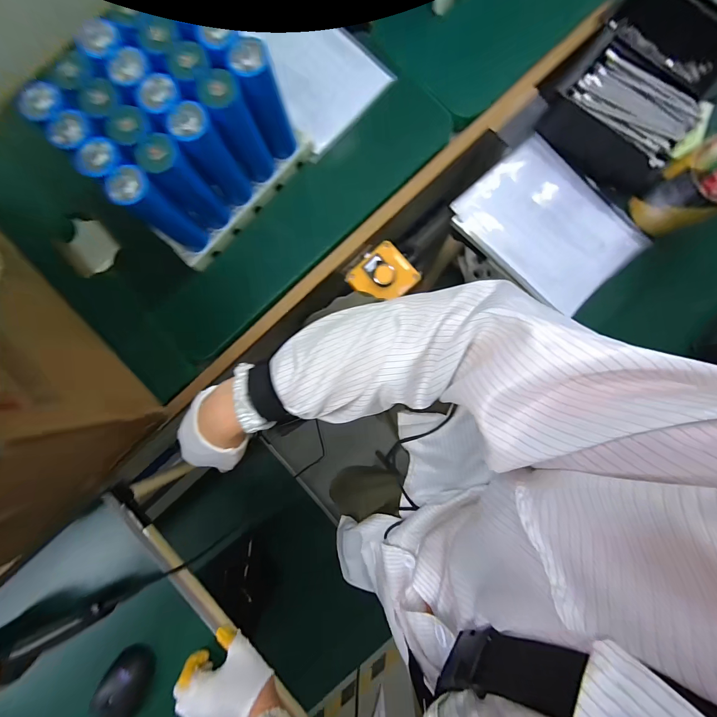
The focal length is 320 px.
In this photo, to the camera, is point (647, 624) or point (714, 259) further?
point (714, 259)

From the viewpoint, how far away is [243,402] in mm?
302

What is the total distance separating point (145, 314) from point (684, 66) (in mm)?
844

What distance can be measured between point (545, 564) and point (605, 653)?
0.045 meters

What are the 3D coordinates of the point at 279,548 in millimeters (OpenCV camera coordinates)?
(-257, 618, 1056)

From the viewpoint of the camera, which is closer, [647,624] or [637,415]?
[647,624]

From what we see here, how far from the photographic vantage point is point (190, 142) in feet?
1.050

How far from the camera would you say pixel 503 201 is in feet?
1.599

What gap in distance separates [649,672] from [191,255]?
52.5 centimetres

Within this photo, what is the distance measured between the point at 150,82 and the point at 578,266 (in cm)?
56.9

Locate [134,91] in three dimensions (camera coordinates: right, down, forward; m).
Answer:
(-0.219, -0.261, 0.317)

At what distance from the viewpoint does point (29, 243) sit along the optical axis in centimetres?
48.1

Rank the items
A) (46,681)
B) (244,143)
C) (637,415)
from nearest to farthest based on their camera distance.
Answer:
(637,415), (244,143), (46,681)

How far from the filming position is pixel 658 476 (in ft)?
0.499

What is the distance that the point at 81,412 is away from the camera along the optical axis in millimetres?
339

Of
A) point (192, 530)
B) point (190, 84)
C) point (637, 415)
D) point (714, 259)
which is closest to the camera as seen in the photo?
point (637, 415)

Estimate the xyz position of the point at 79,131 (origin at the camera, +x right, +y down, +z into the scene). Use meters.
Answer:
(-0.273, -0.222, 0.317)

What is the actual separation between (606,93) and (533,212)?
158 millimetres

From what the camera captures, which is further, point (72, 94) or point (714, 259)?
point (714, 259)

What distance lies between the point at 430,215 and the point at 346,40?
0.426 metres

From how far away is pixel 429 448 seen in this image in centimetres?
42.6

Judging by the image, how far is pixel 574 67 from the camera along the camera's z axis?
1.413 feet

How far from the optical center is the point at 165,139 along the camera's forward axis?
313mm
